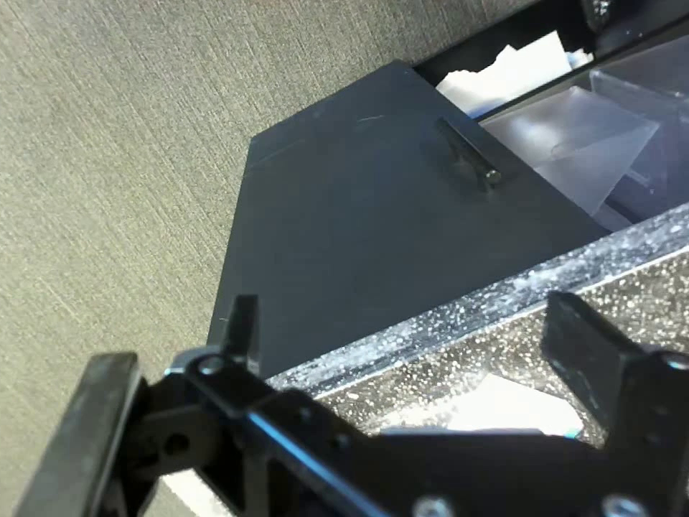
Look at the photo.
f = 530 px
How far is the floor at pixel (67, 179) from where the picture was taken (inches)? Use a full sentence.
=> The floor at pixel (67, 179) is at a depth of 41.7 in.
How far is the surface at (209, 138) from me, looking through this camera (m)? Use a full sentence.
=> The surface at (209, 138) is at a depth of 1.036 m.
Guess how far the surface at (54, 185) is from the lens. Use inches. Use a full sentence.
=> Looking through the camera, the surface at (54, 185) is about 41.9 in away.
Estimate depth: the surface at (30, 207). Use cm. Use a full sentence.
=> From where the picture was taken, the surface at (30, 207) is about 108.4 cm away.
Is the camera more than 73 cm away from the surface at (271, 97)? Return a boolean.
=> true
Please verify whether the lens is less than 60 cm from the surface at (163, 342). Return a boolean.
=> false
